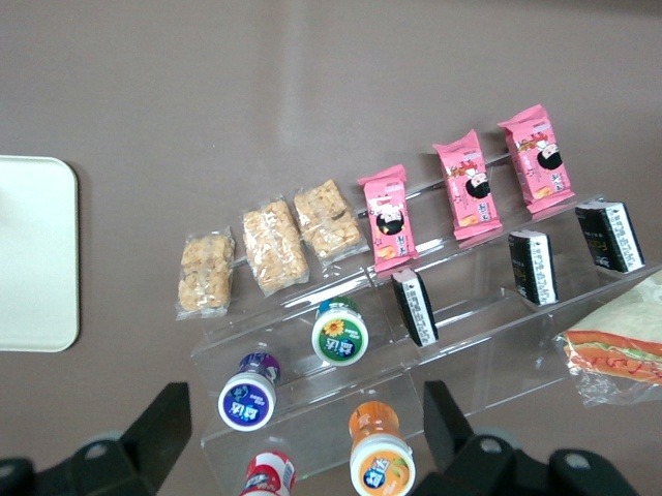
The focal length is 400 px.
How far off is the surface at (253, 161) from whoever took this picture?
Somewhere near 539 mm.
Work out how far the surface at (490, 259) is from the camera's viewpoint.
Its depth is about 553 mm.
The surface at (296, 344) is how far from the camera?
Its depth is about 557 mm.
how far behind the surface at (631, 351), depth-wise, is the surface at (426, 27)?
Around 171 mm deeper.
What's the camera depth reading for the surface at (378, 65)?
The depth is 531 mm.
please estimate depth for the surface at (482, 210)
It's about 482 mm away.
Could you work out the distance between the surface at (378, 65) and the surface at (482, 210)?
roughly 238 mm
